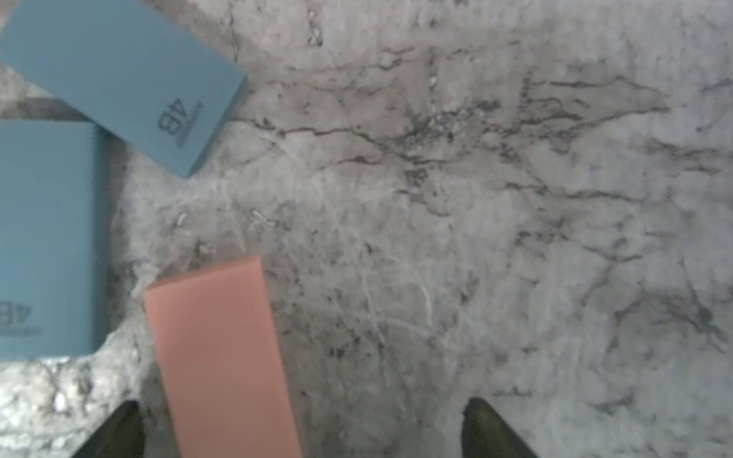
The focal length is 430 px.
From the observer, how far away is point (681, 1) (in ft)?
0.381

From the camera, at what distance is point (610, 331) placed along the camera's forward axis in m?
0.122

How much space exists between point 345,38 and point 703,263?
0.106 meters

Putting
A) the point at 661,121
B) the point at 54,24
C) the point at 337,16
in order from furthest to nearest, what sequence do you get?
the point at 661,121 → the point at 337,16 → the point at 54,24

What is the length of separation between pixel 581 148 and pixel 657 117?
22mm

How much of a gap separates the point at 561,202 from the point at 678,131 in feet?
0.116

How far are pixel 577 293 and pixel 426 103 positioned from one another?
59 millimetres

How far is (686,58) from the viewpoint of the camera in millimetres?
118

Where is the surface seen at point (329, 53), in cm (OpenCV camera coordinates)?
(-0.9, -3.8, 9.7)

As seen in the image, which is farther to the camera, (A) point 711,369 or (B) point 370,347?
(A) point 711,369

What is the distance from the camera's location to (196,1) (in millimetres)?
89

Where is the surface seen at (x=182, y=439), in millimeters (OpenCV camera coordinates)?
(-38, 40, 89)

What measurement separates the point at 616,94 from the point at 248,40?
0.092m

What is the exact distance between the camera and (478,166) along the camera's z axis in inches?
4.27

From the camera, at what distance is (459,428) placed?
115mm

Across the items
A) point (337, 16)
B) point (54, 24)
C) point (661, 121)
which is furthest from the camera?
point (661, 121)

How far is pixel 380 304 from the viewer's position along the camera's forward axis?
0.107 meters

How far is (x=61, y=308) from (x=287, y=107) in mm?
62

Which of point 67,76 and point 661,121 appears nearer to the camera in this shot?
point 67,76

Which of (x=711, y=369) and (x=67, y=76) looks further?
(x=711, y=369)

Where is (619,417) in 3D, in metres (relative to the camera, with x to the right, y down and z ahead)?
(0.063, 0.044, 0.125)

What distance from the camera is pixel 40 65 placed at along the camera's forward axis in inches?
2.94

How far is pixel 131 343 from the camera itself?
0.311ft
